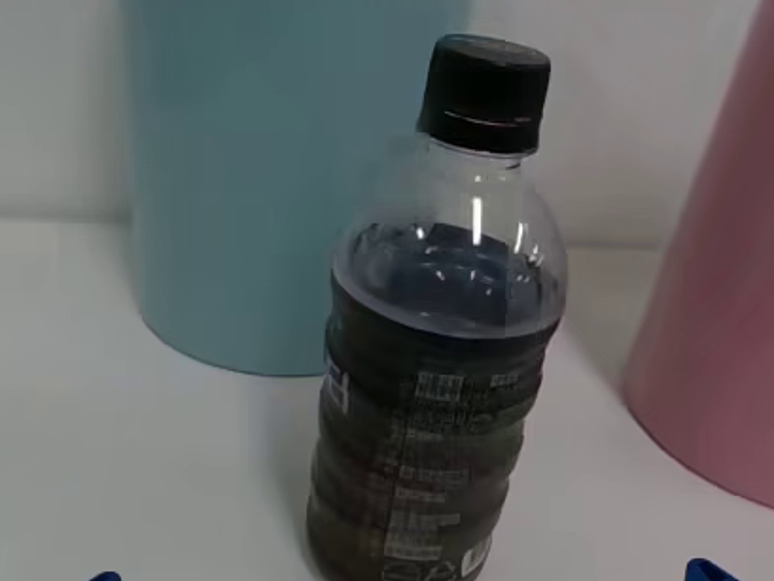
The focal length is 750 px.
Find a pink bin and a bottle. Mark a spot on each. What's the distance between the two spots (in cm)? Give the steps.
Pink bin: pixel (754, 347), depth ~ 31.1 cm
Bottle: pixel (438, 334), depth ~ 19.4 cm
Difference across the image ~ 13.7 cm
Depth difference = 31.1 - 19.4 = 11.7 cm
Distance = sqrt(difference across the image**2 + depth difference**2) = sqrt(13.7**2 + 11.7**2) = 18.0 cm
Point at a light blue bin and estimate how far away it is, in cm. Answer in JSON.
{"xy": [273, 19], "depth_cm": 26.9}
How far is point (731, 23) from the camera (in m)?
0.468
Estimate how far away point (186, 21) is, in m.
0.276
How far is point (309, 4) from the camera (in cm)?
26.7
